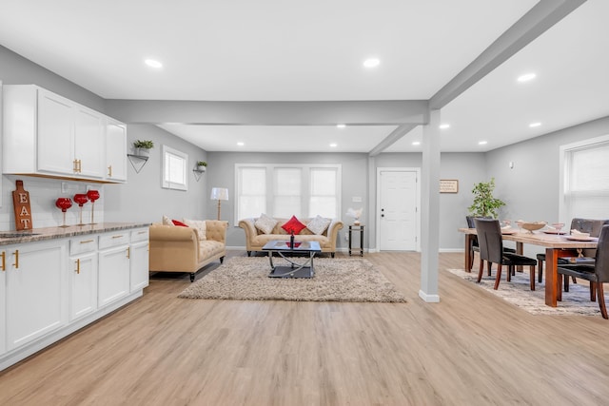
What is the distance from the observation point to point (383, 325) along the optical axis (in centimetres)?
274

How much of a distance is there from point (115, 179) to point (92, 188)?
39 centimetres

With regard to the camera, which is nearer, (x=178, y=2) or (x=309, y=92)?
(x=178, y=2)

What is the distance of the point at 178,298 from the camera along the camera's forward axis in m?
3.46

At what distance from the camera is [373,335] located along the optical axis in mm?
2535

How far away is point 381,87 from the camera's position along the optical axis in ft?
10.4

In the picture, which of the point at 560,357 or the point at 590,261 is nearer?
the point at 560,357

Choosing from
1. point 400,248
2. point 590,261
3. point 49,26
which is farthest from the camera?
point 400,248

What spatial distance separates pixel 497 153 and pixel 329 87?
5.52m

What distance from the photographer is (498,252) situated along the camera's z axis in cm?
384

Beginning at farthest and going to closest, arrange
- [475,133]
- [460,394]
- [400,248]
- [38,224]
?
[400,248], [475,133], [38,224], [460,394]

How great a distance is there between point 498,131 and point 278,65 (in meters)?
4.54

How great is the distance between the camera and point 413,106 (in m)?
3.54

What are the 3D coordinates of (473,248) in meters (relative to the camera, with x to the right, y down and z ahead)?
(2.97, 0.80, 4.87)

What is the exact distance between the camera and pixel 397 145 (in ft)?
20.9

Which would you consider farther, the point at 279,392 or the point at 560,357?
the point at 560,357

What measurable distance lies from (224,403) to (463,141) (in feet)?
20.5

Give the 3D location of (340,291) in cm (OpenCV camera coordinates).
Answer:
(48, 118, 370)

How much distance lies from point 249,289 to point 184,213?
3028 millimetres

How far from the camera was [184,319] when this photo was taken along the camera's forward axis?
9.35 ft

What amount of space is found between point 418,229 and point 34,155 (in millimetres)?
7148

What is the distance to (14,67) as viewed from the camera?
255 centimetres

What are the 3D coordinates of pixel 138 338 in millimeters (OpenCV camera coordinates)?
(-1471, 1197, 2453)
